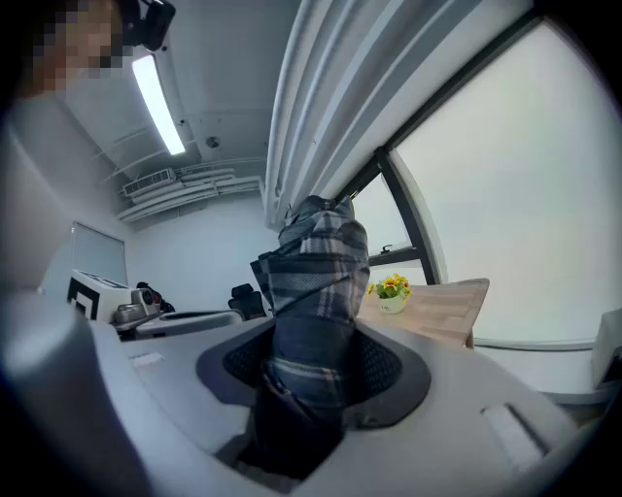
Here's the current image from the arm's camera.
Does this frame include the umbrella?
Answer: Yes.
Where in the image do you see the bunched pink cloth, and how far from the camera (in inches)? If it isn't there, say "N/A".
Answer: N/A
